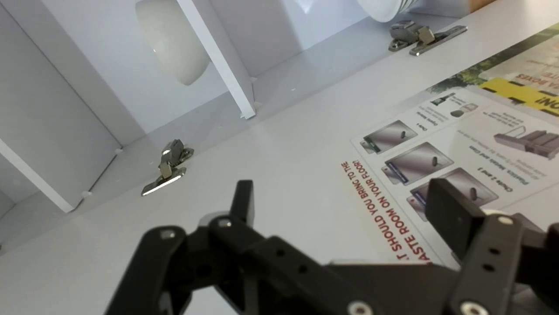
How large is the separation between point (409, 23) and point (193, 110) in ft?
1.430

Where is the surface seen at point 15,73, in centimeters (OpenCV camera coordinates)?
(-42.7, -13.6, 51.5)

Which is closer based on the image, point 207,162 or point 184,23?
point 207,162

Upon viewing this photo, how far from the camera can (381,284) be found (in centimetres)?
8.8

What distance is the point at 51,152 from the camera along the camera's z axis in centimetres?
50.3

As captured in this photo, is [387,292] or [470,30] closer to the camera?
[387,292]

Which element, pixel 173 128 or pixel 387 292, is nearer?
pixel 387 292

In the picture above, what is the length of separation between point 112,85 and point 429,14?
0.582 meters

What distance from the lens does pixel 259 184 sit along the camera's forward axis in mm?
289

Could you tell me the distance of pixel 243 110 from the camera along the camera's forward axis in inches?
18.14

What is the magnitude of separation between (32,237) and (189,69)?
0.337 meters

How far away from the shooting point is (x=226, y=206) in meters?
0.288

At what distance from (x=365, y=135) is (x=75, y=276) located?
0.304 m

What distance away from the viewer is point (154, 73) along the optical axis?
631 mm

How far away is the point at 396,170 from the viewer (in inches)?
8.46

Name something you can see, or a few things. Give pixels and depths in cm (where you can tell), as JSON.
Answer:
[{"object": "bowl", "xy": [172, 42], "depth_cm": 46.2}, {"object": "poster", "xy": [502, 135]}, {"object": "shelf", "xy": [216, 57], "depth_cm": 44.0}]

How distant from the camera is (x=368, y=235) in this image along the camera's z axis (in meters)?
0.180

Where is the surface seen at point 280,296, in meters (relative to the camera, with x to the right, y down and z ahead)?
(0.000, 0.036, 0.084)
